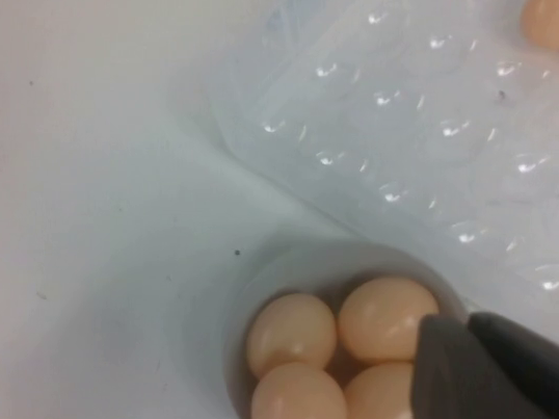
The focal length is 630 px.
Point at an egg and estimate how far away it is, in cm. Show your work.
Position in the image: (299, 407)
Opposite edges: (251, 413), (346, 413)
Size in pixels = 346 - 251 = 95 px
True size ~ 4.1 cm
Distance from the camera = focal length * true size / size in pixels = 630 * 4.1 / 95 = 27.2 cm
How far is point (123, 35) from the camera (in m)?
0.519
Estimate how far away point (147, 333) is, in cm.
37.7
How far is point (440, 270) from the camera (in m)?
0.341
